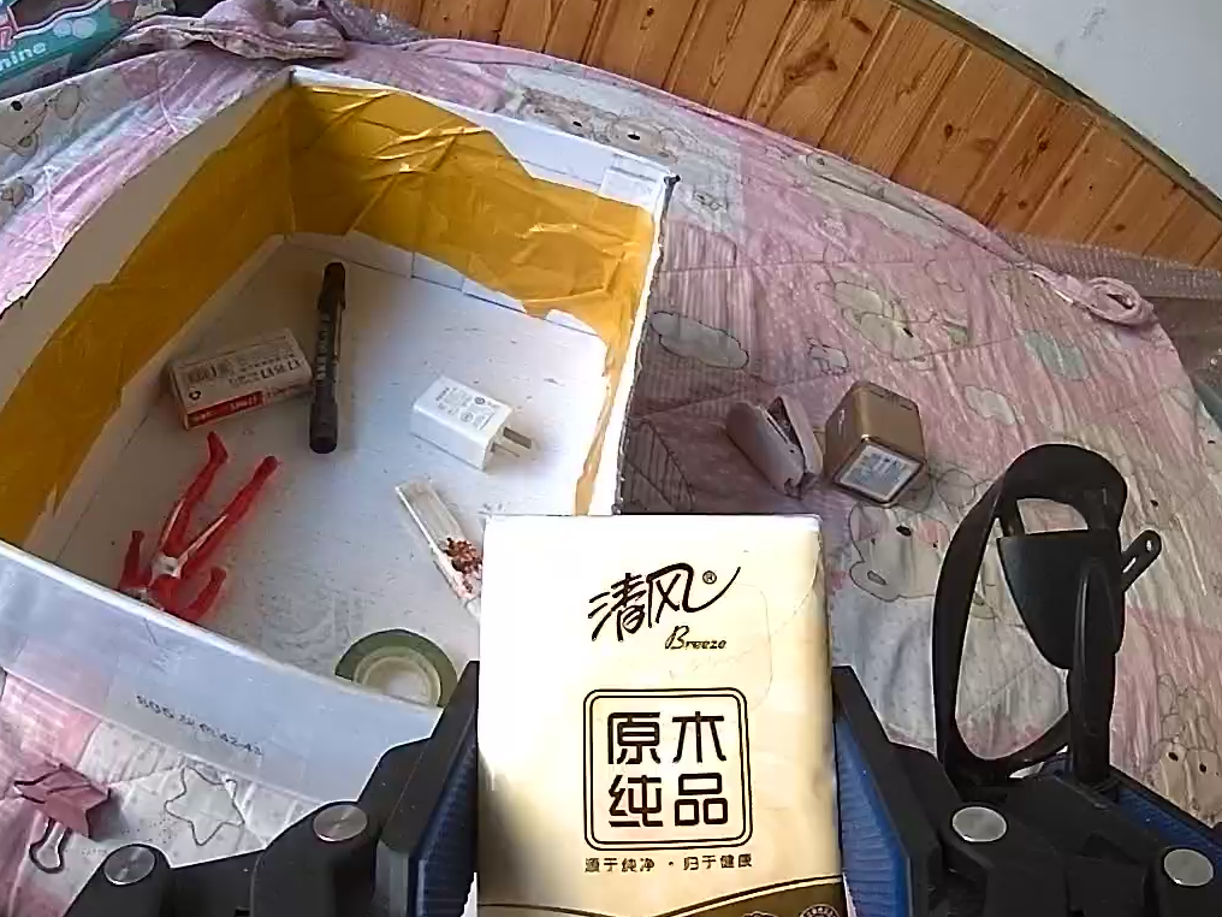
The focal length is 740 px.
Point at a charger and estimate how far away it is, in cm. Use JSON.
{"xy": [458, 424], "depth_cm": 34.1}
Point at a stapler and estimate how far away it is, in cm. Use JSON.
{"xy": [771, 445], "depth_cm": 41.3}
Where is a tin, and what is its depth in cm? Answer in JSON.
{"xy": [879, 445], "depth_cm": 40.7}
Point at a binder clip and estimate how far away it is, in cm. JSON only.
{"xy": [59, 806], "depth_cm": 18.3}
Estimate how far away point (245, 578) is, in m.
0.276
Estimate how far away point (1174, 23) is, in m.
0.556
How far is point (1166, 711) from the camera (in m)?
0.416
